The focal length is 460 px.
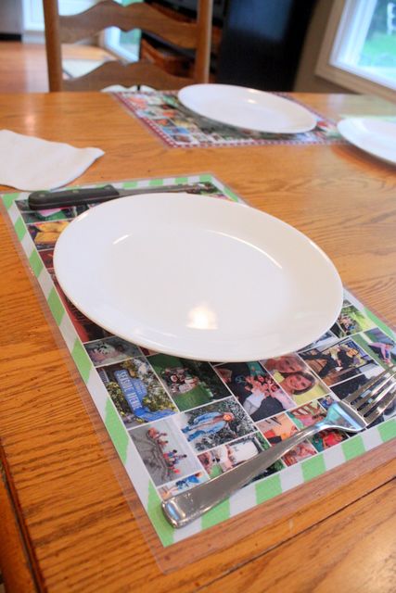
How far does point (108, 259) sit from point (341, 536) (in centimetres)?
35

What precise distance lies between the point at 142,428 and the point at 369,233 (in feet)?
1.73

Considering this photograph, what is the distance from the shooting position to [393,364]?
49 centimetres

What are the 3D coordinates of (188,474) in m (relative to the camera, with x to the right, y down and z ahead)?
(-0.01, 0.14, 0.35)

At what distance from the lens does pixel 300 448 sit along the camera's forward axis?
388 millimetres

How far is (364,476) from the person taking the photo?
0.38 meters

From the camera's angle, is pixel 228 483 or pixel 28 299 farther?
pixel 28 299

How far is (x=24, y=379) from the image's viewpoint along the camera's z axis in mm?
405

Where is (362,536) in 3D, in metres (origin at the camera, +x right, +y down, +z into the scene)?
(0.12, 0.18, 0.34)

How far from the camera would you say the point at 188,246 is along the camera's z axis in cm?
58

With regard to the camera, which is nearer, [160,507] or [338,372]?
[160,507]

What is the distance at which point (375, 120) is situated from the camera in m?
1.12

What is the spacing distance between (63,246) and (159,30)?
950 millimetres

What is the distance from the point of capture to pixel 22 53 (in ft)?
12.7

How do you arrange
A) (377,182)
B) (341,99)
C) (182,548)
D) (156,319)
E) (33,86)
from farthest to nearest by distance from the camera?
(33,86) > (341,99) > (377,182) > (156,319) > (182,548)

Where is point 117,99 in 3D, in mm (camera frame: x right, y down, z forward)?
(-180, -439, 1025)

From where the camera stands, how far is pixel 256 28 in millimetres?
2424

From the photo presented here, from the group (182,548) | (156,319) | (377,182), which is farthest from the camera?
(377,182)

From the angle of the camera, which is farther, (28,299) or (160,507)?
(28,299)

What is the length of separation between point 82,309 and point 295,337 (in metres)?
0.20

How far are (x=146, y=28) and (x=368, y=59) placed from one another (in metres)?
1.69

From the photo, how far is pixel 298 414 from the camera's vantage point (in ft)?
1.36

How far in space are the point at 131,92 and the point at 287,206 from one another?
0.53m
